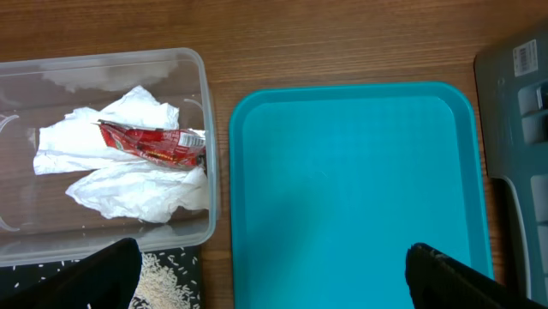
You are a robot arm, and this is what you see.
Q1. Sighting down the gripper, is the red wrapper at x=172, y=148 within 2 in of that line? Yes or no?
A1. No.

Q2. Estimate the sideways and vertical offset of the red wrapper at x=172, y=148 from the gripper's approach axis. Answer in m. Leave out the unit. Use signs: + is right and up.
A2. (-0.118, -0.062)

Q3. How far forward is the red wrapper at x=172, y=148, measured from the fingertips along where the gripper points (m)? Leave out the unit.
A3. 0.220

